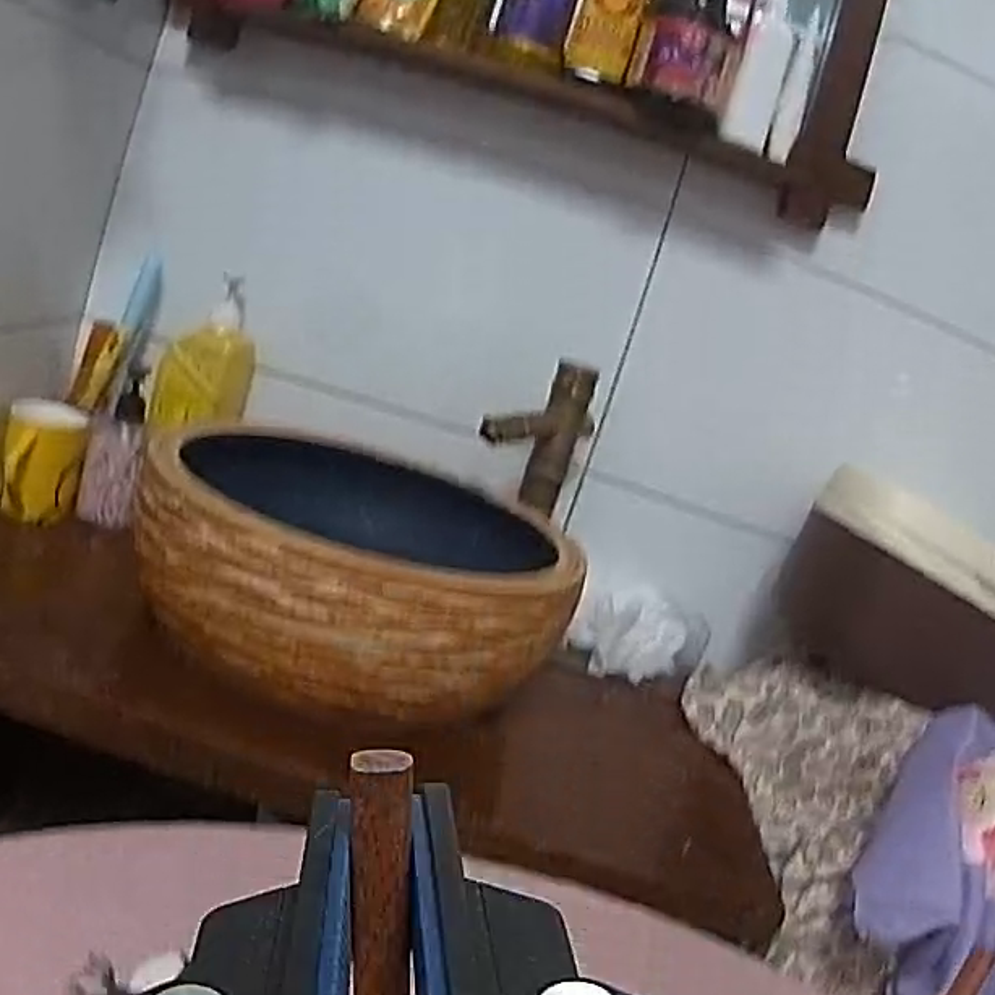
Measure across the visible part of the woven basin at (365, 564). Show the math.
Actual size ≈ 34.1 cm
Edge pixels: (132, 522), (556, 649)
Size in pixels = √((556 − 132)² + (649 − 522)²) = 443 px
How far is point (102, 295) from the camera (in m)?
1.069
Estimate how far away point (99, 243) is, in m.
1.045
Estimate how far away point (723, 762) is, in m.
0.883
